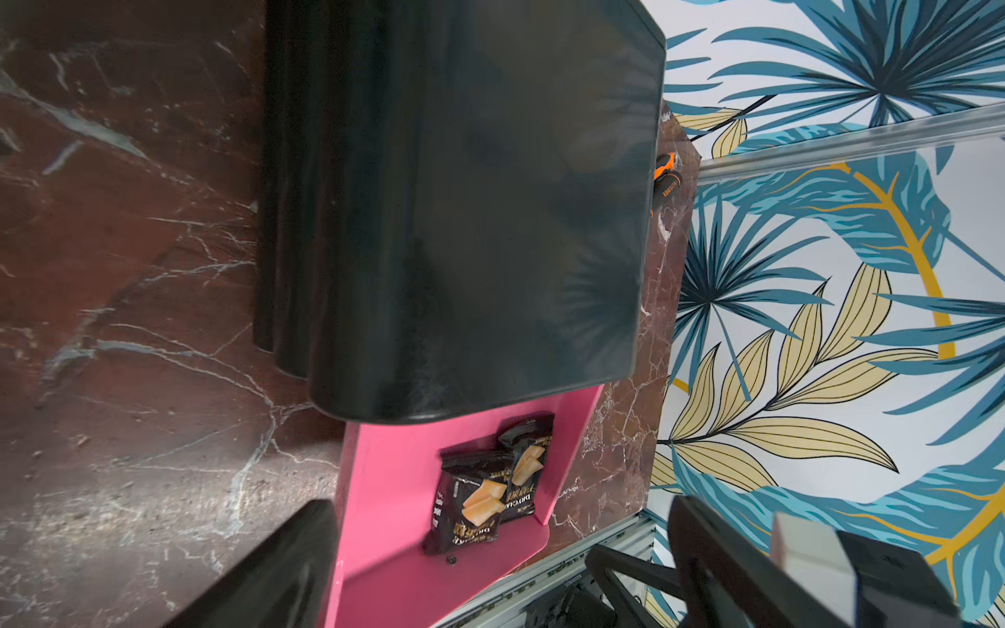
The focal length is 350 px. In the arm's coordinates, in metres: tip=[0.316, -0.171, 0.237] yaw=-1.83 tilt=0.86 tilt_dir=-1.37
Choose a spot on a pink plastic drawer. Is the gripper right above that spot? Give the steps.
Pink plastic drawer: at (399, 587)
Going straight down, the gripper lands at: (275, 362)
Offset right in the image ≈ 0.032 m
Offset up in the image ≈ -0.121 m
Image right, in the arm's axes = (cos(yaw), sin(yaw)) = (cos(-1.83), sin(-1.83)) = (-0.256, -0.967)
Image up, in the arm's axes = (-sin(yaw), cos(yaw)) = (0.967, -0.256)
Move = offset right × image right + offset up × image up = 0.032 × (-0.256, -0.967) + (-0.121) × (0.967, -0.256) = (-0.125, 0.000) m
Goal = tip + move = (0.316, -0.171) + (-0.125, 0.000) = (0.191, -0.171) m
Distance to move = √((-0.125)² + 0.000²) = 0.125 m
Lined up (within 0.02 m)? 0.125 ≥ 0.02, so no
